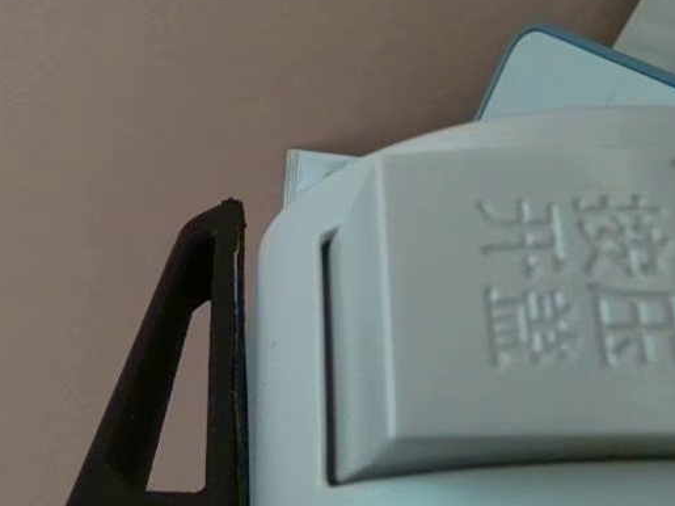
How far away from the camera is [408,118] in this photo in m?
0.451

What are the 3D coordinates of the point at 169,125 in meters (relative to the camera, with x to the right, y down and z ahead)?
(-0.078, -0.059, 0.392)

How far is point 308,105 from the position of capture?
0.419 metres

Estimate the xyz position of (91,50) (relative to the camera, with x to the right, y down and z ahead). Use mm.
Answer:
(-105, -86, 356)

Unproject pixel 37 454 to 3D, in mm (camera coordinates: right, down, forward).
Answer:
(-167, 112, 459)

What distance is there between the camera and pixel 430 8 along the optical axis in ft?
1.383

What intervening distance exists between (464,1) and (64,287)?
240 millimetres

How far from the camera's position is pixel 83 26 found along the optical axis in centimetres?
34.9

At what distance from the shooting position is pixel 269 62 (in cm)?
39.8

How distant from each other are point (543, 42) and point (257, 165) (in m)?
0.144

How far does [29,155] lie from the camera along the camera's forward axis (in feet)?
1.206

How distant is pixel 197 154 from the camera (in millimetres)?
406

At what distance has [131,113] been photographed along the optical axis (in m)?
0.380

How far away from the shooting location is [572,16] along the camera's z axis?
1.528ft
